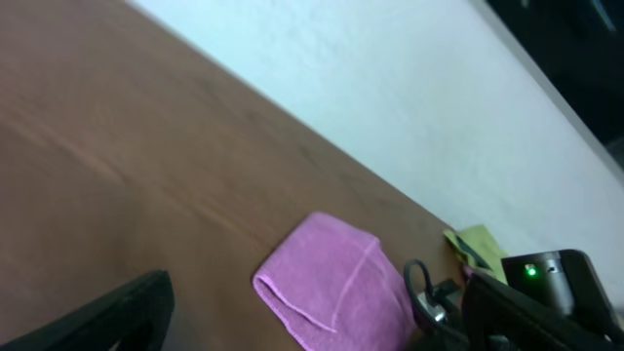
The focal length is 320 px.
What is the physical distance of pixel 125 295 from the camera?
0.248ft

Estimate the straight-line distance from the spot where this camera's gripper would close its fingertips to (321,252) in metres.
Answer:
0.307

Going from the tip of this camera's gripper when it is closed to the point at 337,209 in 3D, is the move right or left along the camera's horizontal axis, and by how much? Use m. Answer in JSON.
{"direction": "right", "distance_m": 0.038}

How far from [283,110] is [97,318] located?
567 mm

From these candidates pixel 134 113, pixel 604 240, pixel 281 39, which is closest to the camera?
pixel 134 113

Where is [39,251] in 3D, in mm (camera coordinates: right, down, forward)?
(-183, 50, 209)

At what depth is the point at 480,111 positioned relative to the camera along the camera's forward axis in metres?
0.682

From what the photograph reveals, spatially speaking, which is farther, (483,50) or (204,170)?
(483,50)

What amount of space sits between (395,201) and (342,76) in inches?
11.12

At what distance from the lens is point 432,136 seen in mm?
711

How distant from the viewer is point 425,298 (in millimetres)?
358

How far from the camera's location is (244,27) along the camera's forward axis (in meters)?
0.566

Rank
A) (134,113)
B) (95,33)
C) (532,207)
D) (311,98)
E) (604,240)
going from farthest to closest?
(604,240)
(532,207)
(311,98)
(95,33)
(134,113)

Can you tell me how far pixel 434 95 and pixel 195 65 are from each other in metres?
0.465

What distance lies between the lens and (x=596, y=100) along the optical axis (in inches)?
26.79

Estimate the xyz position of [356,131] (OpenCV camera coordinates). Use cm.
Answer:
(9.1, -9.8, 69.4)

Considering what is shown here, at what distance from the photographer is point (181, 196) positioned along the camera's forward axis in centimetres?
31.7

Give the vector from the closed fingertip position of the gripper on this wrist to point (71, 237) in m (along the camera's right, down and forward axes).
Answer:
(-0.175, 0.011, 0.132)

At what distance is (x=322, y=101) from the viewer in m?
0.653

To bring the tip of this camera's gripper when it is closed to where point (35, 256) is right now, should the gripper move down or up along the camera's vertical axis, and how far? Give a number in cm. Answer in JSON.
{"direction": "down", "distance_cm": 1.9}

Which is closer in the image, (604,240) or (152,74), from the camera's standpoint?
(152,74)

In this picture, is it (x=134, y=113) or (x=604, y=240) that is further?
(x=604, y=240)

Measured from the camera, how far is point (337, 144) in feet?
2.314

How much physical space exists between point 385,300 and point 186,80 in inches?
16.31

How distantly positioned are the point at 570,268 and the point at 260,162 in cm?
35.8

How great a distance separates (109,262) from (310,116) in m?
0.497

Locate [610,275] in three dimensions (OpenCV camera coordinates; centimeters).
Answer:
(98.0, 32.8, 103.7)
